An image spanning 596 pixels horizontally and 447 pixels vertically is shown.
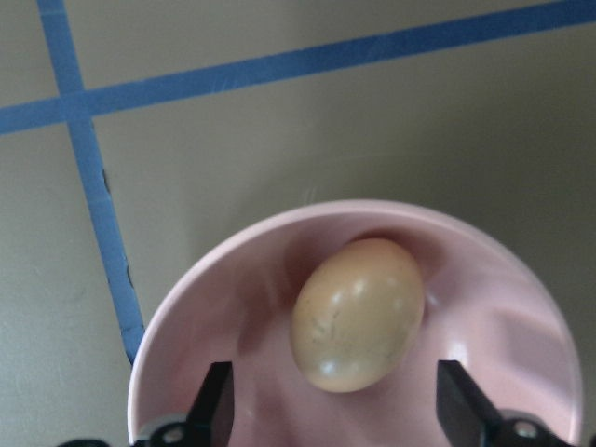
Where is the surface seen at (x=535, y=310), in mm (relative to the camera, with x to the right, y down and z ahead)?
(70, 26, 129)

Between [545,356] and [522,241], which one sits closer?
[545,356]

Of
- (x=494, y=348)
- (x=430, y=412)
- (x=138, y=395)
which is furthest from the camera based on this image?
(x=430, y=412)

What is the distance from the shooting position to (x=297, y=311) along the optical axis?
6.13 inches

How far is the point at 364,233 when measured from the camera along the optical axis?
0.483ft

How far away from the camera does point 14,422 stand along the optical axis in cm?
18.7

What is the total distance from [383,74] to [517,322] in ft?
0.328

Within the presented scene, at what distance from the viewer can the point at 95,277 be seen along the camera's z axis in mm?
176

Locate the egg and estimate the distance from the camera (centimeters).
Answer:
(358,315), 14.6 centimeters

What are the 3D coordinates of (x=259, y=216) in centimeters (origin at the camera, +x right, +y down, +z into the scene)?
(-1.7, -0.2, 17.0)

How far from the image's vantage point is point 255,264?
0.479 ft

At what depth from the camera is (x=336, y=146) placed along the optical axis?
6.60 inches

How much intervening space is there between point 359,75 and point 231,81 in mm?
49

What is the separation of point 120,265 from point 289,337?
0.243ft

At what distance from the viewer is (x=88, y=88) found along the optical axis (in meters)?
0.165

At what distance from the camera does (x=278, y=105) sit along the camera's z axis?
165 millimetres

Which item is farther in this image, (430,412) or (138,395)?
(430,412)

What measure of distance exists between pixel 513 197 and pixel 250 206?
0.105 m
